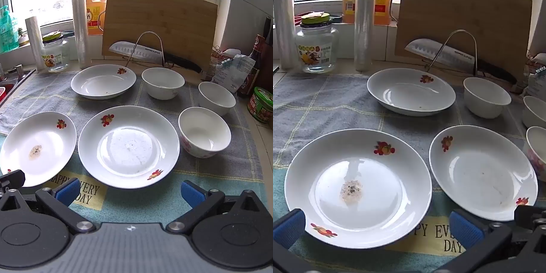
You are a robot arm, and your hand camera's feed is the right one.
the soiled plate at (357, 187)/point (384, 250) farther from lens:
The soiled plate at (357, 187)
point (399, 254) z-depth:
0.224 m
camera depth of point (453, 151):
0.355 m
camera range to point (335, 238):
0.206 m
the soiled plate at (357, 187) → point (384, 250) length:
0.090 m
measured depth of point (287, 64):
0.527 m
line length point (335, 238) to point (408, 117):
0.268 m
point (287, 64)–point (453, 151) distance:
0.496 m
